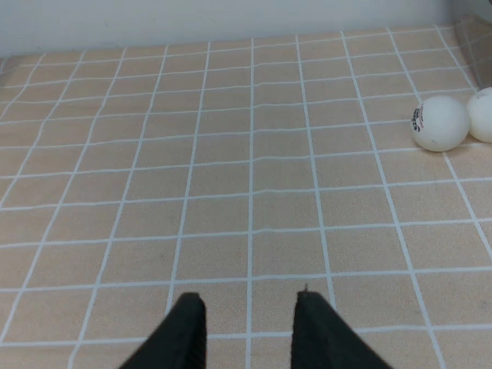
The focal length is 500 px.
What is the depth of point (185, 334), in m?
0.094
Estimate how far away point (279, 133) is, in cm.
41.4
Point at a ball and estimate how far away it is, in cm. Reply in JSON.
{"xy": [441, 117], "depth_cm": 34.9}
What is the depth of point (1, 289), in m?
0.315
